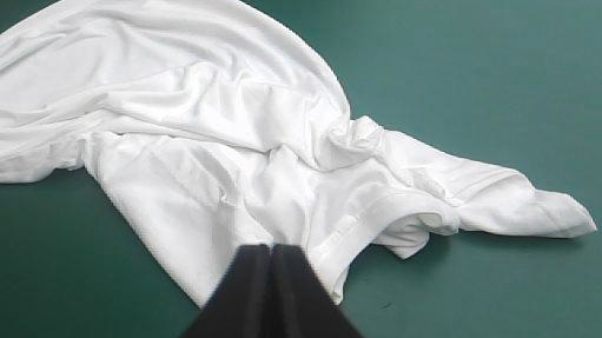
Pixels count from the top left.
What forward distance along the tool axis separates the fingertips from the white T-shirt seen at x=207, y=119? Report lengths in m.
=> 0.396 meters
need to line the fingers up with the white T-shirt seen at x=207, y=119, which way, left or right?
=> left
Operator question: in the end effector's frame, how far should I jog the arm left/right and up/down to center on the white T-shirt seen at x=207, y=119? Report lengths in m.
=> left 0.053 meters, down 0.102 meters
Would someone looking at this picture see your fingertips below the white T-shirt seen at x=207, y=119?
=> yes
